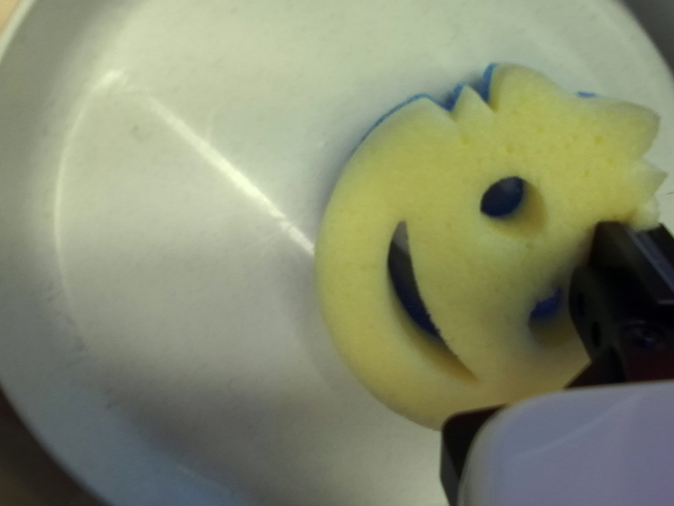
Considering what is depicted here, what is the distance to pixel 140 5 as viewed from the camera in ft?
0.552

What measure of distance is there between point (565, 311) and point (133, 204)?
136mm

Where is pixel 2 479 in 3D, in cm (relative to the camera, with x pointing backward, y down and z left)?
(-22.6, 8.4, 12.2)

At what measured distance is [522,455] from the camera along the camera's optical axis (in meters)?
0.070

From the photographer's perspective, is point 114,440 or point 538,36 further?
point 114,440

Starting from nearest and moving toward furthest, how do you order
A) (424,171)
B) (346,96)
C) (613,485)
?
(613,485)
(424,171)
(346,96)

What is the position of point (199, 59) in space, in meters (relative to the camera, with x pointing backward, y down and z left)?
(-0.174, -0.056, 0.040)

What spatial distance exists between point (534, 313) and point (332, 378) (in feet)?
0.278

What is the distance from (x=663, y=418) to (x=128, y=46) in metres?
0.164

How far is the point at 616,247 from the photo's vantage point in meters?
0.133

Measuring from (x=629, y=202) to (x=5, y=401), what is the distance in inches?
8.42

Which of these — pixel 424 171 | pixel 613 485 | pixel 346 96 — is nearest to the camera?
pixel 613 485

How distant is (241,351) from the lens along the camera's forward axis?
0.683ft

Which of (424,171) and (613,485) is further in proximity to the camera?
(424,171)

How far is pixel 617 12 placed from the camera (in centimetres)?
17.2

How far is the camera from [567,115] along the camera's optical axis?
0.465ft

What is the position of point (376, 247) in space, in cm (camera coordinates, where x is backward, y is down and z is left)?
(-16.1, -0.2, -1.1)

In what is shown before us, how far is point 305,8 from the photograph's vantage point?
170 millimetres

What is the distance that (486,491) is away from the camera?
6.8 cm

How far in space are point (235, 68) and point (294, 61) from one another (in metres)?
0.017

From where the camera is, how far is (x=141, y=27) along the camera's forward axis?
170mm

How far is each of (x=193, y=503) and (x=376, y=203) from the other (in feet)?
0.461

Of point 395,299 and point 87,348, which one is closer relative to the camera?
point 395,299
